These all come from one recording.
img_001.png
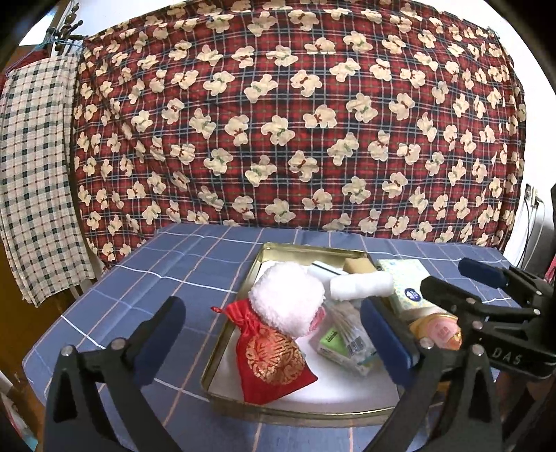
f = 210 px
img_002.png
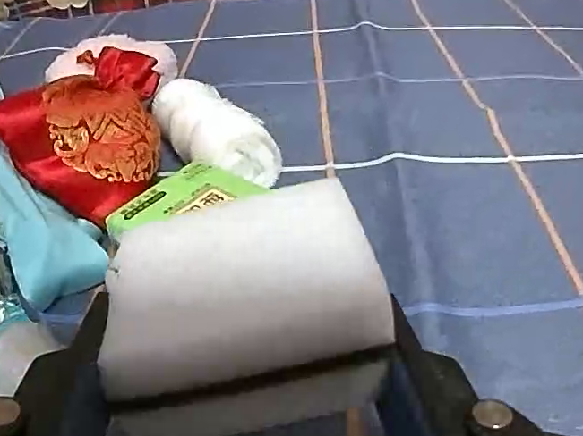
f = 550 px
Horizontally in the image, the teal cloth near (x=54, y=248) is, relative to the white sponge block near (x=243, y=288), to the left.
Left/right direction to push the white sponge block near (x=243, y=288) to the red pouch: left.
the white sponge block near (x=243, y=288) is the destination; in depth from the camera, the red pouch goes closer
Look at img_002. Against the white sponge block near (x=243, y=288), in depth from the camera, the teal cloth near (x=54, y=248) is farther.
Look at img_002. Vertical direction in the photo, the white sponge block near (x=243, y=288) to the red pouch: up.
